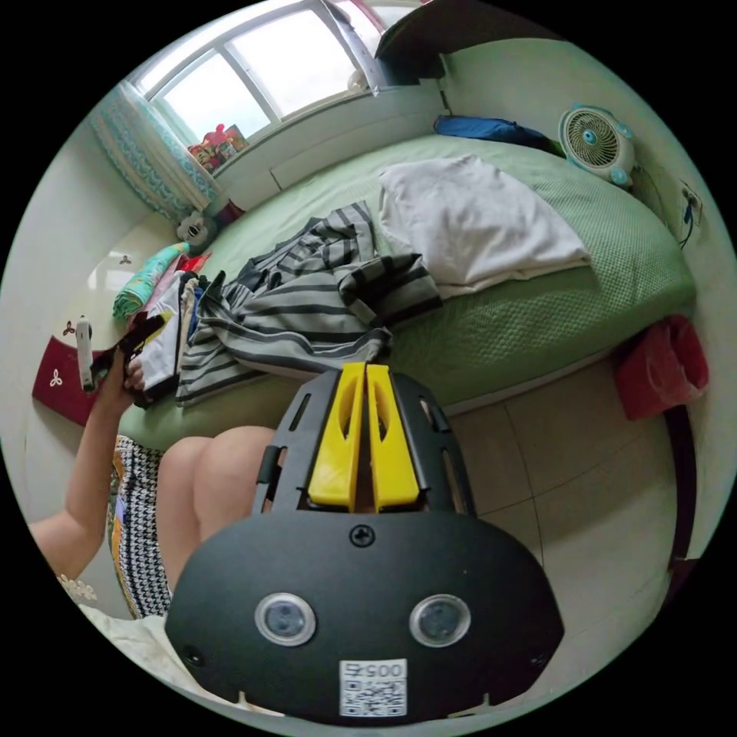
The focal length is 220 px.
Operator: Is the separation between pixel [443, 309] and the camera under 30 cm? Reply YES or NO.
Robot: YES
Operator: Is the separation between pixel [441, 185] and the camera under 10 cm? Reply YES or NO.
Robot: NO
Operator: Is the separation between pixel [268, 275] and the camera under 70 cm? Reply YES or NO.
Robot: YES
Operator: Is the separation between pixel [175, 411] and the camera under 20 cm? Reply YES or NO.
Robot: NO
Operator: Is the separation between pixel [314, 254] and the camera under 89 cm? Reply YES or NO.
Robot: YES
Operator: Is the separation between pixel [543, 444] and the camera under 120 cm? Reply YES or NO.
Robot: YES
